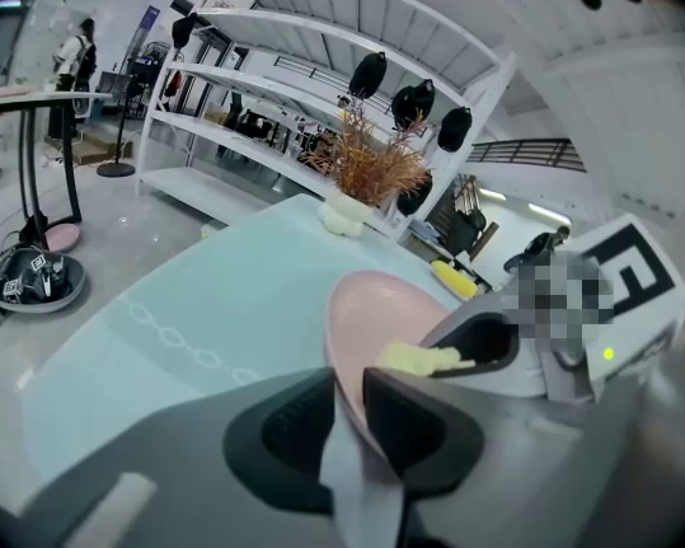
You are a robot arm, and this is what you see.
Q: Camera-to-cloth at pixel <417, 360> range, in centimetres? Round it. Number only.
A: 13
Q: Estimate the distance from the camera to the point at <296, 206>. I need it in centimetres. Round it. Number only.
A: 39
Q: What's the depth of the point at <360, 368> in this frame, in centimetres? Round it. Number only.
A: 15
Q: How much distance separates the camera from the point at <510, 354>, in centimetres? Round it. Number only.
A: 10
Q: depth from camera for the point at <261, 360>
I need it in centimetres. Round it. Number only.
A: 12
Q: Looking at this photo, is the point at <275, 233> or the point at <477, 132> farther from where the picture was taken?
A: point at <477, 132>
Q: the point at <284, 160> further than 200 centimeters from cam
A: no
